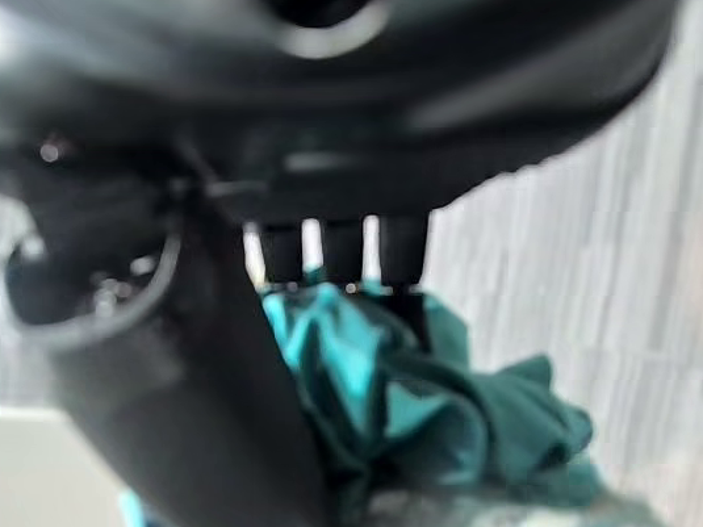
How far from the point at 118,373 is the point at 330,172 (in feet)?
0.14

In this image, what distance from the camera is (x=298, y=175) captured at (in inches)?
2.46

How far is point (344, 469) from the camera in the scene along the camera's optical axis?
0.09 meters

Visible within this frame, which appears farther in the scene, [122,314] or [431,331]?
[431,331]

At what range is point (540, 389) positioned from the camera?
114 mm

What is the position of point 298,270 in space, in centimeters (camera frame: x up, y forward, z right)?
(-0.3, 14.5, -1.9)

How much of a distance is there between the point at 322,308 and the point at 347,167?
0.06 m

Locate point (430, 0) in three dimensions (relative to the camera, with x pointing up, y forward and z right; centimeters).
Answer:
(3.1, 4.9, 0.9)

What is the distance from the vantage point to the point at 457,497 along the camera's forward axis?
8.8 cm

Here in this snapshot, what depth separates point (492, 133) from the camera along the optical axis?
0.209 feet

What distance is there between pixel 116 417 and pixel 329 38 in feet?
0.20

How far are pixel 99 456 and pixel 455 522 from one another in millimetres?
73

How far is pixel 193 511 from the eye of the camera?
0.07 metres

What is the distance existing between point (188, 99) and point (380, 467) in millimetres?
85

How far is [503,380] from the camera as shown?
0.357ft

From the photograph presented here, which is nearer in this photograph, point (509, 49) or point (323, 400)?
point (509, 49)

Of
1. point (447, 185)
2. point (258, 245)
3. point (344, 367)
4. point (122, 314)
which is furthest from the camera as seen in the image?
point (258, 245)

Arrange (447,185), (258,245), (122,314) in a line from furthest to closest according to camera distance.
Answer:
(258,245) → (447,185) → (122,314)

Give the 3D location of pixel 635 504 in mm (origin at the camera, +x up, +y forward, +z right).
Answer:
(-54, 87, 63)

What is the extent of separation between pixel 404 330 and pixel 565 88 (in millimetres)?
67

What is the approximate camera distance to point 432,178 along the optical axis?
0.231ft

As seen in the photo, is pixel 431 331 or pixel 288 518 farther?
pixel 431 331

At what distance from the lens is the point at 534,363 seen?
126 mm
